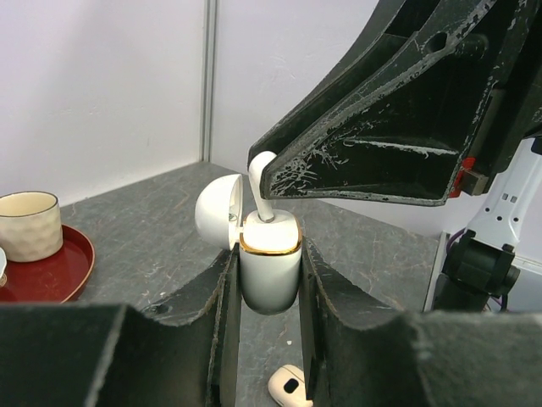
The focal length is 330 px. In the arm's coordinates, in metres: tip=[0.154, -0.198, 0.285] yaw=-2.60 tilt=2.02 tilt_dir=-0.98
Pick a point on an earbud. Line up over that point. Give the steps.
Earbud: pixel (256, 181)
Going straight down, the gripper lands at: (272, 246)
Error right in the image: about -0.009 m
Error up in the image: about -0.004 m
Image right, in the arm's axes = (cos(yaw), sin(yaw)) = (cos(-2.60), sin(-2.60)) = (-0.857, -0.516)
Image up, in the arm's axes = (-sin(yaw), cos(yaw)) = (0.516, -0.857)
Move = error right * image right + error up * image up = -0.009 * (-0.857, -0.516) + (-0.004) * (0.516, -0.857) = (0.006, 0.008) m
Target = tip + move = (0.154, -0.198) + (0.006, 0.008) = (0.160, -0.190) m
Distance to move = sqrt(0.006^2 + 0.008^2) = 0.010 m
Lined up before the move (within 0.02 m)? 0.010 < 0.02, so yes
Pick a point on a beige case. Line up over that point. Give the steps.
Beige case: pixel (292, 387)
Going straight down, the gripper lands at: (272, 246)
Error right in the image: about 0.048 m
Error up in the image: about 0.121 m, ignoring height (the point only appears below the landing spot because of the viewpoint)
Image right, in the arm's axes = (cos(yaw), sin(yaw)) = (cos(-2.60), sin(-2.60)) = (-0.857, -0.516)
Image up, in the arm's axes = (-sin(yaw), cos(yaw)) = (0.516, -0.857)
Move = error right * image right + error up * image up = 0.048 * (-0.857, -0.516) + 0.121 * (0.516, -0.857) = (0.021, -0.128) m
Target = tip + move = (0.154, -0.198) + (0.021, -0.128) = (0.175, -0.326) m
Distance to move = sqrt(0.021^2 + (-0.128)^2) = 0.130 m
Lined up before the move (within 0.02 m)? 0.130 >= 0.02, so no
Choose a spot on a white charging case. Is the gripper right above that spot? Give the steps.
White charging case: pixel (271, 275)
Going straight down, the gripper lands at: (272, 246)
Error right in the image: about 0.000 m
Error up in the image: about -0.028 m
Image right, in the arm's axes = (cos(yaw), sin(yaw)) = (cos(-2.60), sin(-2.60)) = (-0.857, -0.516)
Image up, in the arm's axes = (-sin(yaw), cos(yaw)) = (0.516, -0.857)
Move = error right * image right + error up * image up = 0.000 * (-0.857, -0.516) + (-0.028) * (0.516, -0.857) = (-0.014, 0.024) m
Target = tip + move = (0.154, -0.198) + (-0.014, 0.024) = (0.140, -0.174) m
Distance to move = sqrt((-0.014)^2 + 0.024^2) = 0.028 m
Lined up (within 0.02 m)? 0.028 >= 0.02, so no
